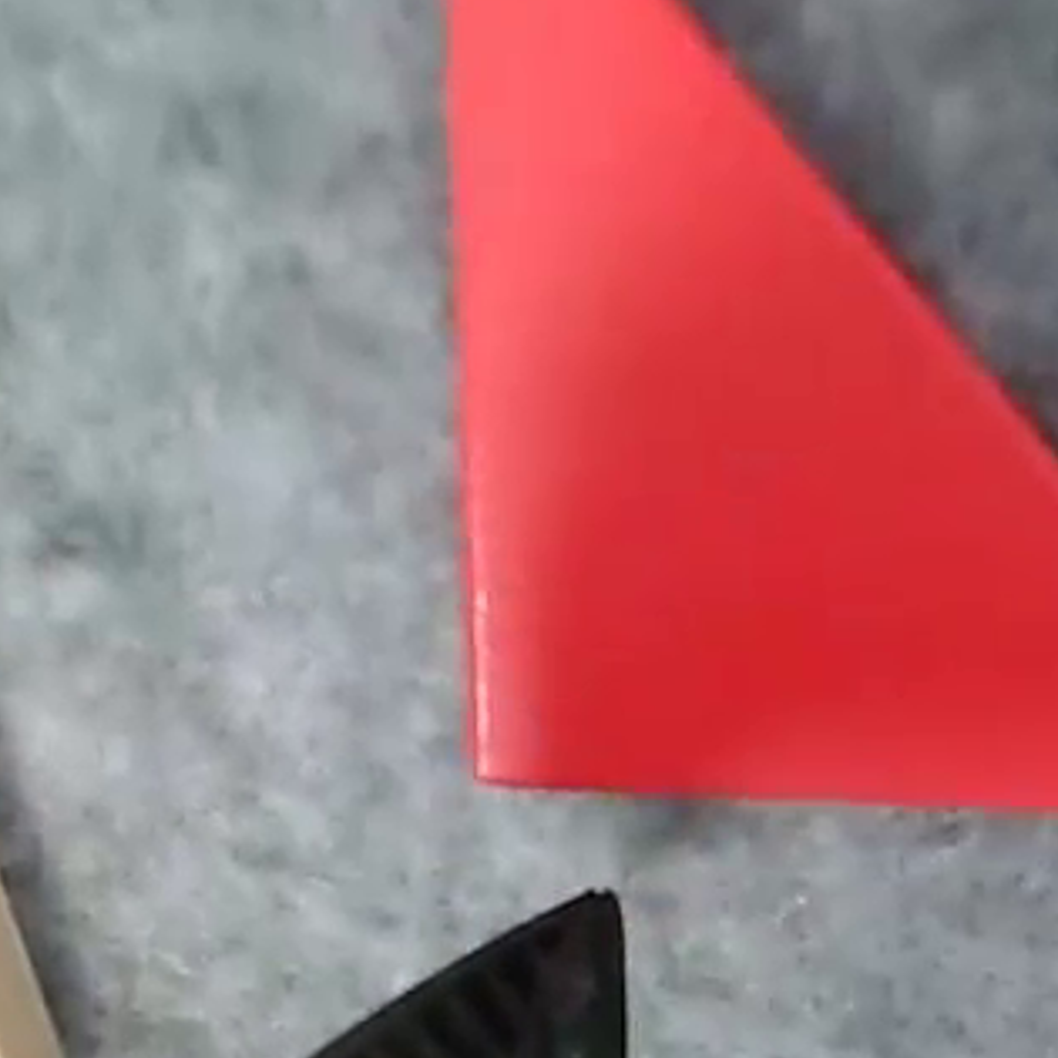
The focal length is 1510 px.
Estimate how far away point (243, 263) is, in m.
0.110
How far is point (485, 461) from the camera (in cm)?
10.9
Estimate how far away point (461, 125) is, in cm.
10.0
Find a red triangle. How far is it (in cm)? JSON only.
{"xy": [780, 562], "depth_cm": 11.2}
